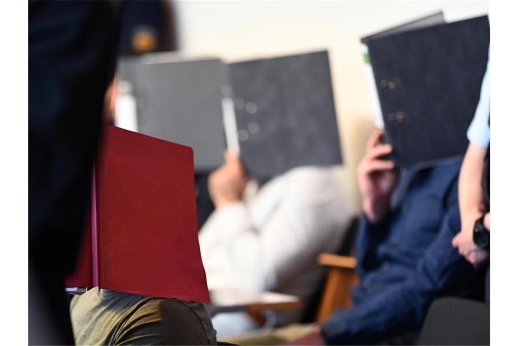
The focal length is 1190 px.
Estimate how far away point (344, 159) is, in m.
3.591
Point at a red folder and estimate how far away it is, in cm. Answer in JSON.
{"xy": [141, 220], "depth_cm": 202.4}
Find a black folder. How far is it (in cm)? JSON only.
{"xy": [429, 88], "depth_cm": 244.6}
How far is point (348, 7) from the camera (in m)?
2.464
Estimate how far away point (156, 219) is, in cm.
203.9
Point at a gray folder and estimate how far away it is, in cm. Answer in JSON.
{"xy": [284, 113], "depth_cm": 386.4}
